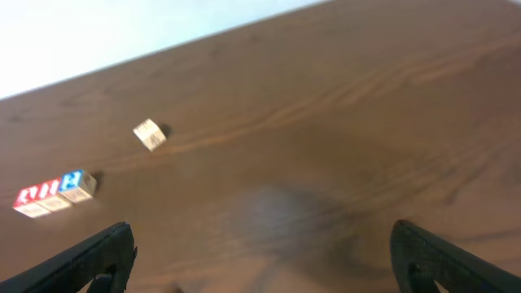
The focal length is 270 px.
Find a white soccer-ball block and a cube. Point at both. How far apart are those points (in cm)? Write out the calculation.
White soccer-ball block: at (149, 133), depth ≈ 38.9 cm
Cube: at (51, 200), depth ≈ 35.0 cm
Offset across the image ≈ 14.8 cm
Depth offset = 38.9 - 35.0 = 3.9 cm
Distance = sqrt(offset across the image^2 + depth offset^2) = sqrt(14.8^2 + 3.9^2) = 15.3 cm
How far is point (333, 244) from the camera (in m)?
0.265
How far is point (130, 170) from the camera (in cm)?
38.7
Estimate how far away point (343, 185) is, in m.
0.304
